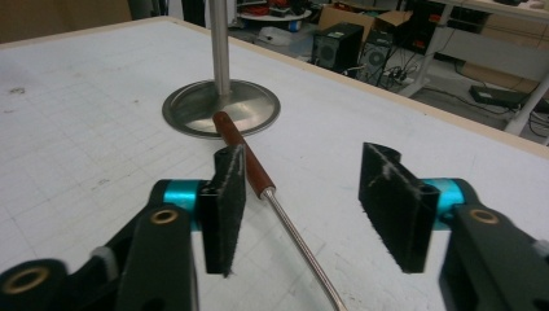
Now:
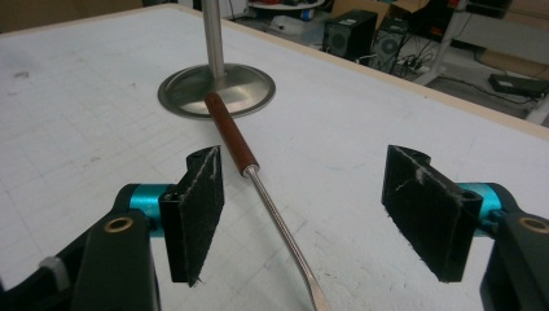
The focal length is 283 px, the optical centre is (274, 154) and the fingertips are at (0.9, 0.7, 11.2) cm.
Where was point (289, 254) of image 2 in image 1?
[313, 275]
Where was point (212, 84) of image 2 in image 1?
[218, 102]
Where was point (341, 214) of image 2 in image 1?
[358, 235]
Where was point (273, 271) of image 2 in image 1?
[298, 297]
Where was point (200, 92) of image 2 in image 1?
[204, 109]
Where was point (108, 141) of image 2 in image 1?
[115, 162]
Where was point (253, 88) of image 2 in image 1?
[258, 106]
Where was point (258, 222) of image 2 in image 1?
[278, 245]
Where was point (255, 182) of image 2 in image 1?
[273, 203]
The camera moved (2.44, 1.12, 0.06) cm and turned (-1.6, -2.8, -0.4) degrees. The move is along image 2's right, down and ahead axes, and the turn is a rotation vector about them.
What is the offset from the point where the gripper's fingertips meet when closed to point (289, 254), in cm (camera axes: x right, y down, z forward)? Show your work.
In image 1: (313, 275)
Lens distortion: small
Corrected for the turn = (313, 275) rotated by (1.6, 2.8, 0.4) degrees = (326, 267)
Disparity in x = 326 − 289 = 37 px
Pixels from centre = 326 − 274 = 52 px
Depth = (focal length × move right − pixels from centre × move ahead) / disparity = (283 × 2.44 − 52 × 0.06) / 37 = (690.52 − 3.12) / 37 = 687.4 / 37 = 18.6 cm
Right of the camera = (x − centre x) × depth / focal length = (289 − 274) × 18.6 / 283 = 1.0 cm
Down from the camera = (y − centre y) × depth / focal length = (254 − 154) × 18.6 / 283 = 6.6 cm
Offset = (right, down, depth) − fingertips = (1.0, 6.6, 18.6) − (0.9, 0.7, 11.2) = (0.1, 5.9, 7.4) cm
Between the fingers? no
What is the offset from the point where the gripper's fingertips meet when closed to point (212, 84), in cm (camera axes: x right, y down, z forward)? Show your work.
In image 1: (218, 102)
Lens distortion: small
Corrected for the turn = (218, 102) rotated by (1.6, 2.8, 0.4) degrees = (232, 94)
Disparity in x = 232 − 212 = 20 px
Pixels from centre = 232 − 274 = -42 px
Depth = (focal length × move right − pixels from centre × move ahead) / disparity = (283 × 2.44 − (-42) × 0.06) / 20 = (690.52 − (-2.52)) / 20 = 693.04 / 20 = 34.7 cm
Right of the camera = (x − centre x) × depth / focal length = (212 − 274) × 34.7 / 283 = -7.6 cm
Down from the camera = (y − centre y) × depth / focal length = (84 − 154) × 34.7 / 283 = -8.6 cm
Offset = (right, down, depth) − fingertips = (-7.6, -8.6, 34.7) − (0.9, 0.7, 11.2) = (-8.5, -9.3, 23.5) cm
Between the fingers? no
